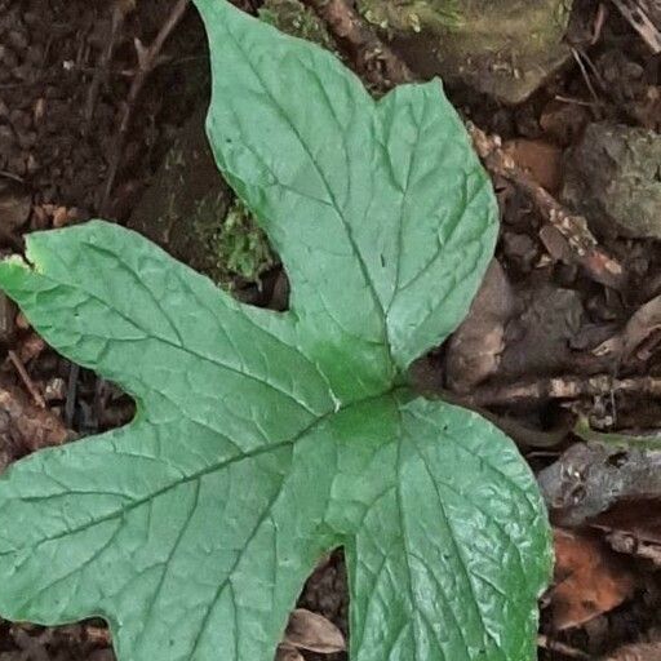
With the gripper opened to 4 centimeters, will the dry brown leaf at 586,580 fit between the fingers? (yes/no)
Yes
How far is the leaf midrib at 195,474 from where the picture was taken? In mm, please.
344 millimeters
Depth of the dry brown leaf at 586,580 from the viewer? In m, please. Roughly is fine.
0.41 meters
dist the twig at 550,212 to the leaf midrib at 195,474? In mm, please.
114 millimeters
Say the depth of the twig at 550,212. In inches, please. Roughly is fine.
16 inches
